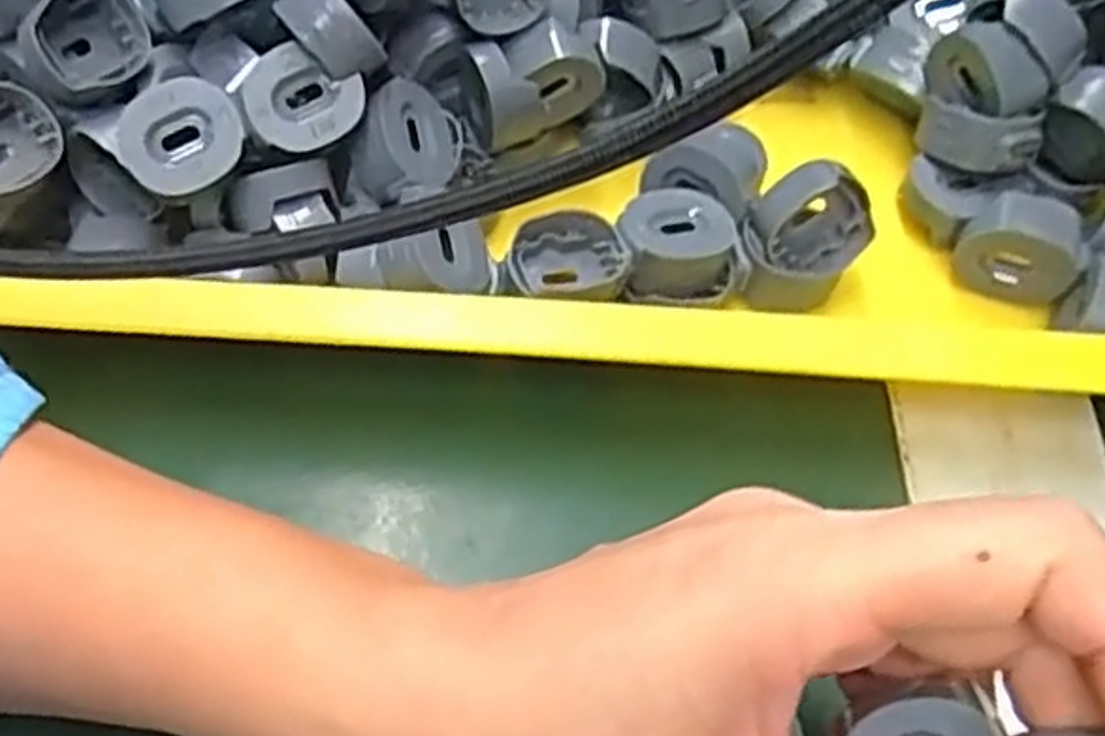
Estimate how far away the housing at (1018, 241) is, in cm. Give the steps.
Edge pixels: (950, 253), (1088, 253)
Real size ≈ 3.4 cm
Apparent size = 1088 − 950 = 138 px
Focal length ≈ 1130 px
Distance = focal length × real size ÷ apparent size = 1130 × 3.4 ÷ 138 = 27.8 cm
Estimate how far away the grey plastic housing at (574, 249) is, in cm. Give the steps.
Edge pixels: (502, 264), (630, 264)
Real size ≈ 3.2 cm
Apparent size = 630 − 502 = 128 px
Distance = focal length × real size ÷ apparent size = 1130 × 3.2 ÷ 128 = 28.2 cm
